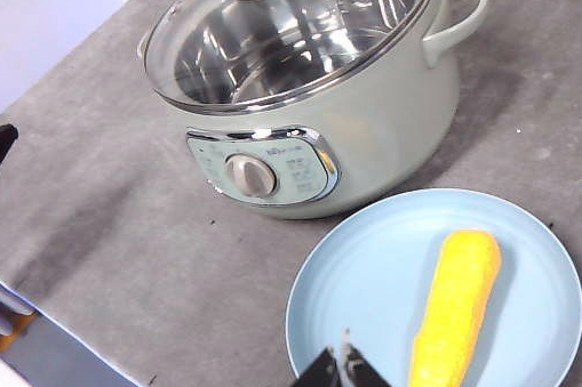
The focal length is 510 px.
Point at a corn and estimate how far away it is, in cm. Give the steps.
Location: (470, 260)
Edges: (424, 314), (478, 330)
Size in pixels = √((478 - 424)² + (330 - 314)²) = 56 px
True size ≈ 3.5 cm
Depth = focal length · true size / size in pixels = 510 · 3.5 / 56 = 31.9 cm
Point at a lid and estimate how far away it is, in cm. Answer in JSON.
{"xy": [223, 53], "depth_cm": 47.9}
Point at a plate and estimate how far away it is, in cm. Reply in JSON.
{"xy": [363, 281], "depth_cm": 40.1}
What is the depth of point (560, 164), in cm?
41.5
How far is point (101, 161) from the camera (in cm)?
60.6
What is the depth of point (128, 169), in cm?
58.2
